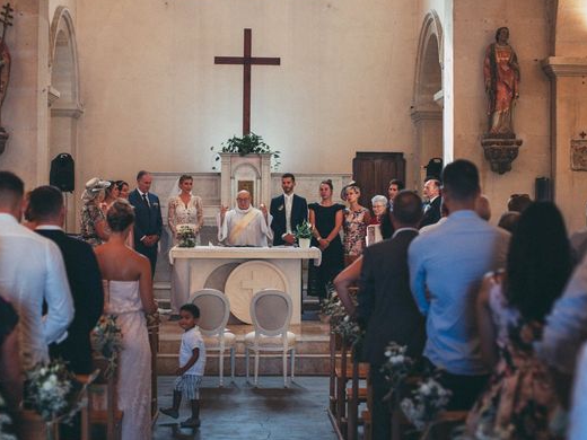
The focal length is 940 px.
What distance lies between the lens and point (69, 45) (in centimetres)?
1449

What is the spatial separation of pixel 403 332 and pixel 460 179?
1068 millimetres

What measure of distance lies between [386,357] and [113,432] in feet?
4.62

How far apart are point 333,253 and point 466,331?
290 inches

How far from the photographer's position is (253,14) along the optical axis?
15342 millimetres

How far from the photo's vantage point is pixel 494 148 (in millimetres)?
9746

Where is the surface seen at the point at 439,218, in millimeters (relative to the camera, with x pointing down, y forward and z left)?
(-15, 8467, -1315)

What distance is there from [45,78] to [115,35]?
17.0 ft

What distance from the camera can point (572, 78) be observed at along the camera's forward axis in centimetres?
988

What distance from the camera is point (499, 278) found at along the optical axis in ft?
10.7

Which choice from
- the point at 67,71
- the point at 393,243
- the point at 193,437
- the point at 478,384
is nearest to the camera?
the point at 478,384

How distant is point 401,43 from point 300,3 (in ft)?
5.81

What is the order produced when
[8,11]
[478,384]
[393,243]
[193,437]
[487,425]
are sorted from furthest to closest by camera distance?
1. [8,11]
2. [193,437]
3. [393,243]
4. [478,384]
5. [487,425]

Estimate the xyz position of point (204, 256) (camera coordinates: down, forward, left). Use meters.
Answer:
(0.38, 9.67, 0.91)

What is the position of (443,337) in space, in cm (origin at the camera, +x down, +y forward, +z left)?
(49, 390, -62)

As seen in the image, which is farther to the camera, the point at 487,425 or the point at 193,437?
the point at 193,437

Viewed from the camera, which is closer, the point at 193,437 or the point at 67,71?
the point at 193,437

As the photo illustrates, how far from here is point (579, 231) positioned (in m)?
4.08

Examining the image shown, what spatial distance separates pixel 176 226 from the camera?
10989 mm

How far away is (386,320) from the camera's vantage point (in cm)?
468

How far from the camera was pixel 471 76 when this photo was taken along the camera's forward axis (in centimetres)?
998

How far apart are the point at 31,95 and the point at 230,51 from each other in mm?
5827

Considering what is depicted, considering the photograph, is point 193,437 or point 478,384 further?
point 193,437
